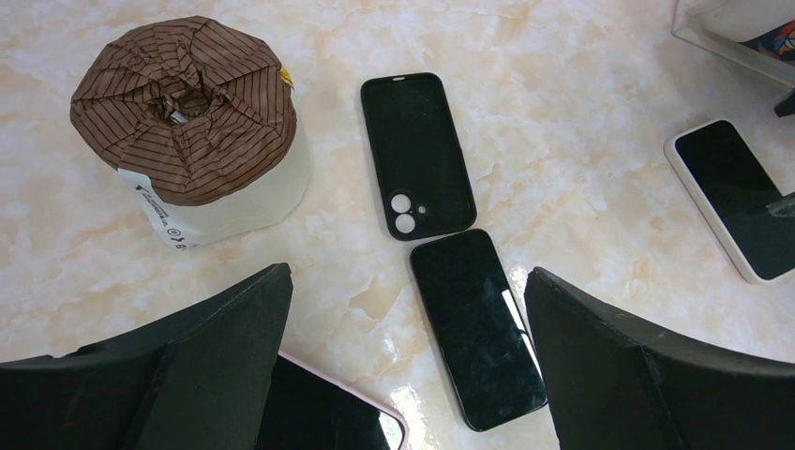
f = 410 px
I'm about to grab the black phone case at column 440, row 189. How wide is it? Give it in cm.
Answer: 7.8
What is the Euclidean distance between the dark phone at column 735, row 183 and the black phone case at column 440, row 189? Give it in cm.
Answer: 27.6
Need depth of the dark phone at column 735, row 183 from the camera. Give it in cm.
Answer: 37.0
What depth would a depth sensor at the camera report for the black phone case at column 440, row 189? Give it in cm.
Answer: 35.0
